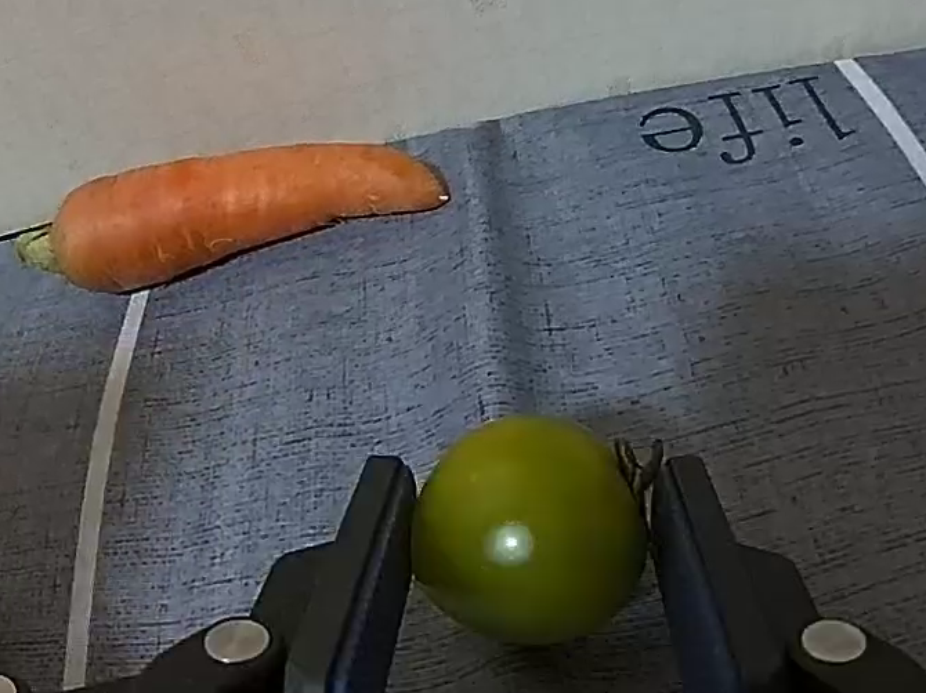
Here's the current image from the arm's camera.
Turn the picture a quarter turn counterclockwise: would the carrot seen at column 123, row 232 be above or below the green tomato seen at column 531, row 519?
below
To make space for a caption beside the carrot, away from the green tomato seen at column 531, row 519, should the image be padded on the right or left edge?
left
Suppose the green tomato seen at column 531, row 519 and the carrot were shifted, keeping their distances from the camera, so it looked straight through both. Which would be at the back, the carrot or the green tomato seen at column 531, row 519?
the carrot
